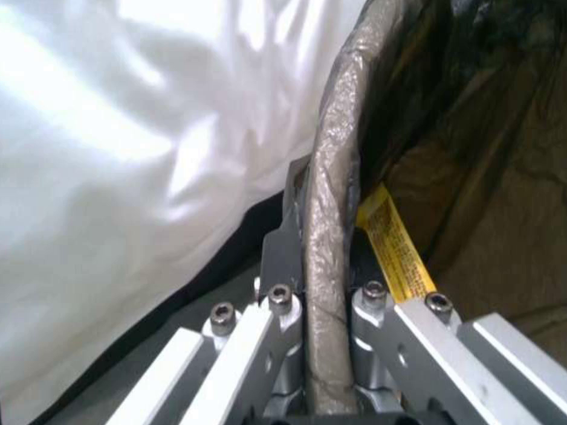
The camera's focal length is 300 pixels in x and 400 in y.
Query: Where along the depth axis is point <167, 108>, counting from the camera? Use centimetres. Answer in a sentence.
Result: In this image, the depth of point <167, 108> is roughly 19.4 cm.
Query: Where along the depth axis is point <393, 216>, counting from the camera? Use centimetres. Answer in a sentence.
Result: In this image, the depth of point <393, 216> is roughly 20.9 cm.
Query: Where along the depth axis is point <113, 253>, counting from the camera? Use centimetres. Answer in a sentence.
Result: In this image, the depth of point <113, 253> is roughly 20.0 cm.
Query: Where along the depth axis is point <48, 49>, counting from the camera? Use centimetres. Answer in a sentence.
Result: In this image, the depth of point <48, 49> is roughly 14.8 cm.
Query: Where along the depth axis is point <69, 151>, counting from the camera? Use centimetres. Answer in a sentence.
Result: In this image, the depth of point <69, 151> is roughly 16.1 cm.
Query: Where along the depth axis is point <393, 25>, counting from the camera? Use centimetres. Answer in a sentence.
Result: In this image, the depth of point <393, 25> is roughly 12.5 cm.
